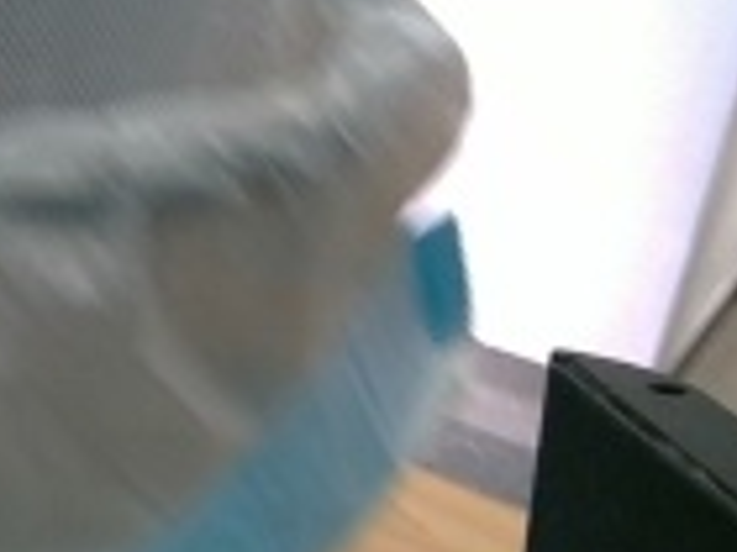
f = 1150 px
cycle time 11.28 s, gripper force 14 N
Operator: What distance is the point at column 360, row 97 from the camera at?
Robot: About 181 millimeters.
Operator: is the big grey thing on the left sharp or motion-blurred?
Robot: It's motion-blurred, with streaks running across it.
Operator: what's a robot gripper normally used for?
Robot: grasping and holding objects
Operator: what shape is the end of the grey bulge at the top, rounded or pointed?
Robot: The end of the grey bulge is rounded.
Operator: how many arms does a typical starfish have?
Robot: A typical starfish has five arms.
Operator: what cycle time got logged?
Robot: The logged cycle time is 11.28 s.
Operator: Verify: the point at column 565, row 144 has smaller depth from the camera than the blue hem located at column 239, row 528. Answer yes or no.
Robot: No.
